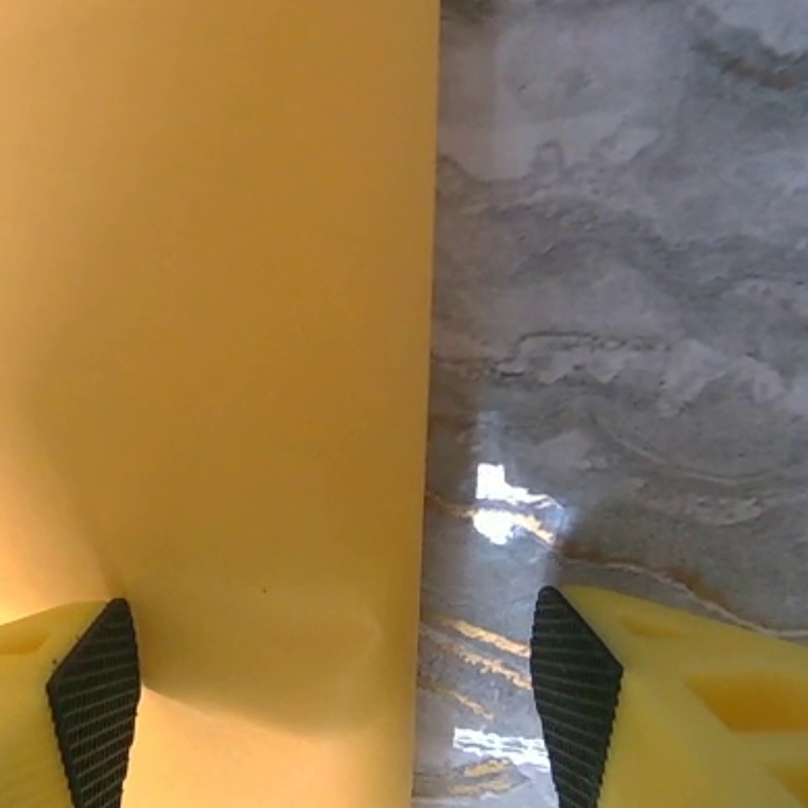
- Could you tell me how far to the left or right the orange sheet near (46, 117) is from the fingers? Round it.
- Left by 3 cm.
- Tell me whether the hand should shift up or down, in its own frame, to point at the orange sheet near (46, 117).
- Up.
